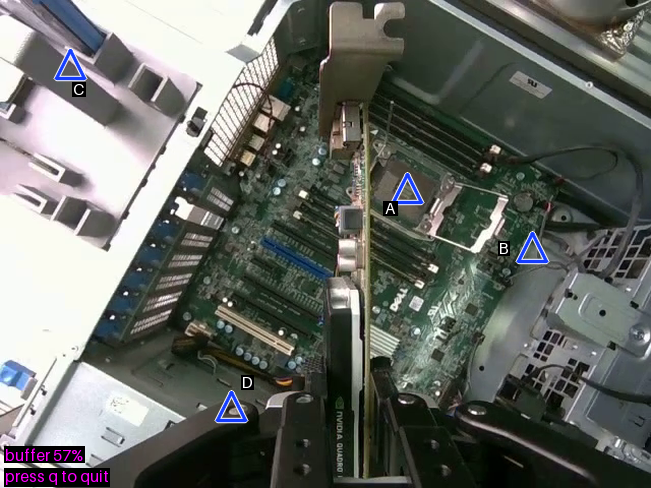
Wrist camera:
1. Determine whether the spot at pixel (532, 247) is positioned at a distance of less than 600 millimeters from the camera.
yes
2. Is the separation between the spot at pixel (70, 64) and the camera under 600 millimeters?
yes
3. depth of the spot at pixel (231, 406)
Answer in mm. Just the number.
103
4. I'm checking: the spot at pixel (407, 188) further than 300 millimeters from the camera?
yes
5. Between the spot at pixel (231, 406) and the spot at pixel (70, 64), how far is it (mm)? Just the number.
362
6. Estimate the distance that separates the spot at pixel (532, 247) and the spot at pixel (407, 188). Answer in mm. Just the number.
148
